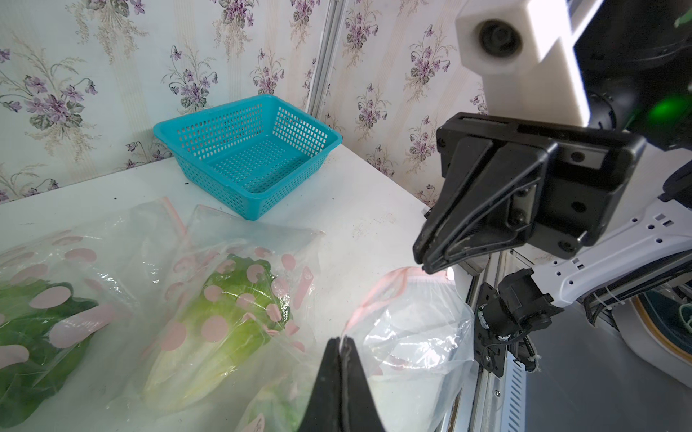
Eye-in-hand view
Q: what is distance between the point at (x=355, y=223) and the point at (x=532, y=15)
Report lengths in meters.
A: Approximately 0.527 meters.
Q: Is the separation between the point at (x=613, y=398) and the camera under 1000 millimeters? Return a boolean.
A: True
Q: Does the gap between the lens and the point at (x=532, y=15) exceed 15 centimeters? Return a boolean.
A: False
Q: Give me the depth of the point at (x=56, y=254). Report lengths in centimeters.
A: Approximately 27.7 centimeters.
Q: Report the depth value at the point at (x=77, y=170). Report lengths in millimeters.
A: Approximately 461 millimeters.
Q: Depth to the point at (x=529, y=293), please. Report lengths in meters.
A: Approximately 0.436 meters.
